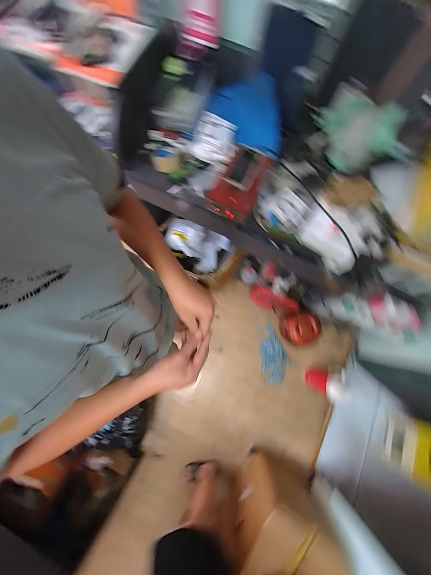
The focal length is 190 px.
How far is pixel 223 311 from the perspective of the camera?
1.44 m

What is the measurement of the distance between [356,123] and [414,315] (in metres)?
0.84

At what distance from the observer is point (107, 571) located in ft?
3.72

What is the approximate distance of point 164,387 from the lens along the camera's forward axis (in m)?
0.37

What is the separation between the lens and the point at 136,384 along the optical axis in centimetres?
35.9

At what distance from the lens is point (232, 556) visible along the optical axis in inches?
34.94

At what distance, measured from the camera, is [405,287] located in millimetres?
819

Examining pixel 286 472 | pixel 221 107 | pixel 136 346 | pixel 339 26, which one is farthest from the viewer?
pixel 286 472

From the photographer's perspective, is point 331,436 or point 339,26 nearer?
point 339,26

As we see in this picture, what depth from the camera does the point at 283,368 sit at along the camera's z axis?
1.32m

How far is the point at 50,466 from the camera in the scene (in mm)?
896

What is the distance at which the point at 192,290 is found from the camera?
0.39 meters

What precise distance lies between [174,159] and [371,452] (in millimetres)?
2066

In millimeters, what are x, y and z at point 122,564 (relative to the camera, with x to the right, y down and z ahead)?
(-557, 1655, 1149)

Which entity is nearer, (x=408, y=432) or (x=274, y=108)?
(x=274, y=108)

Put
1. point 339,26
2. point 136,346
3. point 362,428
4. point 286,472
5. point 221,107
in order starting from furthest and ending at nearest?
point 362,428 → point 286,472 → point 221,107 → point 339,26 → point 136,346

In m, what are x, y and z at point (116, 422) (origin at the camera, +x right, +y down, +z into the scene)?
(-0.530, 0.723, 1.033)

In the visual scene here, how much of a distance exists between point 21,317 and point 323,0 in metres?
0.87

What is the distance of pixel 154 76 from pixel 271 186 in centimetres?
58.0

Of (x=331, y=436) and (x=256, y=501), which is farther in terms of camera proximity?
(x=331, y=436)

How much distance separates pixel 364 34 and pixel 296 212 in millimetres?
447

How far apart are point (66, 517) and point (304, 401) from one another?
1.42 meters

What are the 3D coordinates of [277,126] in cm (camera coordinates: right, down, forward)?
(23.6, -61.1, 73.1)
